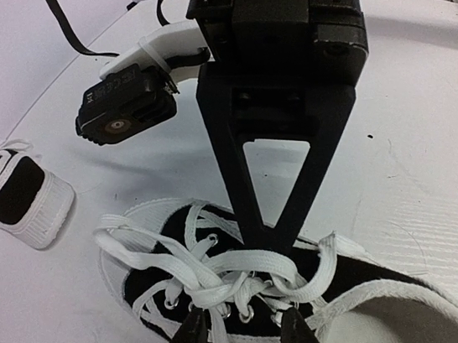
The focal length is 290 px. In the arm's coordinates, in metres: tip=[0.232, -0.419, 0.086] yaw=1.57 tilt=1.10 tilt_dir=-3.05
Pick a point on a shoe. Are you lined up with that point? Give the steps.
Shoe: pixel (366, 339)
Going straight down, the gripper lands at: (257, 323)
Offset right in the image: about 0.052 m
Offset up in the image: about -0.011 m
Image right, in the arm's axes = (cos(yaw), sin(yaw)) = (cos(1.57), sin(1.57)) = (0.001, 1.000)
Image up, in the arm's axes = (-sin(yaw), cos(yaw)) = (-1.000, 0.001)
Move = offset right * image right + offset up * image up = 0.052 * (0.001, 1.000) + (-0.011) * (-1.000, 0.001) = (0.011, 0.052) m
Target = tip + move = (0.232, -0.419) + (0.011, 0.052) = (0.243, -0.367) m
Distance to move = sqrt(0.011^2 + 0.052^2) = 0.053 m
Lined up (within 0.02 m)? 0.053 >= 0.02, so no
